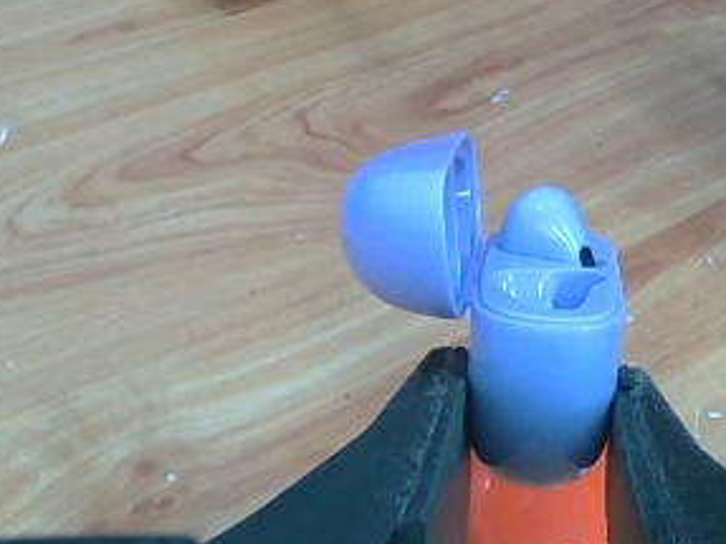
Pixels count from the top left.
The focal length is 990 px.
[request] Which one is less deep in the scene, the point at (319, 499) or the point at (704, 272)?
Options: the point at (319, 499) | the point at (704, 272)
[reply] the point at (319, 499)
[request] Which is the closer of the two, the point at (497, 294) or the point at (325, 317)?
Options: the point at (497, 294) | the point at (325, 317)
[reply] the point at (497, 294)
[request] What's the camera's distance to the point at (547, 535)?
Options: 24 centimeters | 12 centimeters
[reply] 24 centimeters
